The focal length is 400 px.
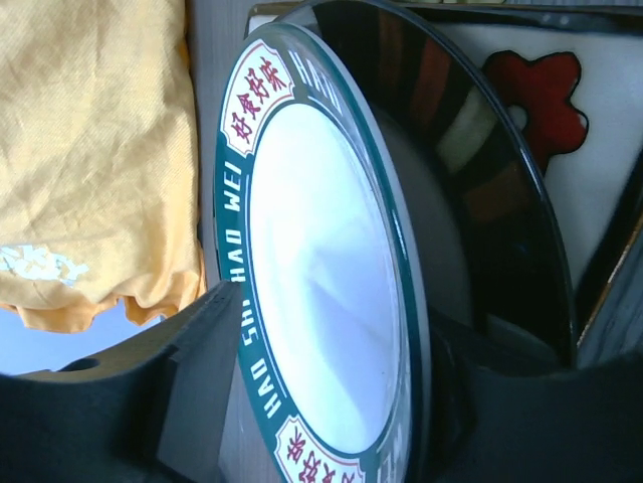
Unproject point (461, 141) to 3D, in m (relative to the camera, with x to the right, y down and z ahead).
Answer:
(0.038, -0.028, 0.107)

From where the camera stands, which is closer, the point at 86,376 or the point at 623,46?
the point at 86,376

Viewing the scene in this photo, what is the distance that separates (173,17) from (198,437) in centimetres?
32.3

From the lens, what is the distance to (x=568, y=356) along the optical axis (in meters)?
0.09

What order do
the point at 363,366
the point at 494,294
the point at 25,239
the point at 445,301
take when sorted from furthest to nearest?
the point at 25,239 → the point at 363,366 → the point at 445,301 → the point at 494,294

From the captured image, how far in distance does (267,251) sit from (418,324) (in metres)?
0.15

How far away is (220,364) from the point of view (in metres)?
0.12

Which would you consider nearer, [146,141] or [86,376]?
[86,376]

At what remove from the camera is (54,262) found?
16.20 inches

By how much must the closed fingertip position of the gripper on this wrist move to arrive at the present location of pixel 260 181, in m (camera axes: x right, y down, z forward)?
(-0.029, -0.051, 0.060)

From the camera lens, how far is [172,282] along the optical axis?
43.3 centimetres

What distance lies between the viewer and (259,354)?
0.765 ft

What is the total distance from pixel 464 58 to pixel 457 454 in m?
0.09

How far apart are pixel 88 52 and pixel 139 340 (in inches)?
12.99

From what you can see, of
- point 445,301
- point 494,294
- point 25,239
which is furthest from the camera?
point 25,239

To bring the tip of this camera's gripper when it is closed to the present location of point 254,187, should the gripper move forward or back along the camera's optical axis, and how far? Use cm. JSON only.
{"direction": "forward", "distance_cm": 6.9}

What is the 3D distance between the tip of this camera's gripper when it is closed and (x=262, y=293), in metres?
0.09

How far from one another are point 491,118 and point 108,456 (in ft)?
0.34

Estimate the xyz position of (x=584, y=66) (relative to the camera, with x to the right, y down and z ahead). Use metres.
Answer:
(0.063, -0.042, 0.093)

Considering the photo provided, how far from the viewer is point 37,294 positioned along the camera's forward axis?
1.500 feet

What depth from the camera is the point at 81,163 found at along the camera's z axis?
1.143 feet

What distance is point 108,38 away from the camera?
1.051 ft

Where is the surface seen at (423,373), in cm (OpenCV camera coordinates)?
(2.1, 2.7, 8.3)

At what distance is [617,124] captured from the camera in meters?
0.09

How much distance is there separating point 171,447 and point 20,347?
66.3 cm

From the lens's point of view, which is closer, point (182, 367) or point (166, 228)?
point (182, 367)

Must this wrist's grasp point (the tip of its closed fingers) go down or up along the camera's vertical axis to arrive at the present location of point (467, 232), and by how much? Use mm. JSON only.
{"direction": "up", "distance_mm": 21}
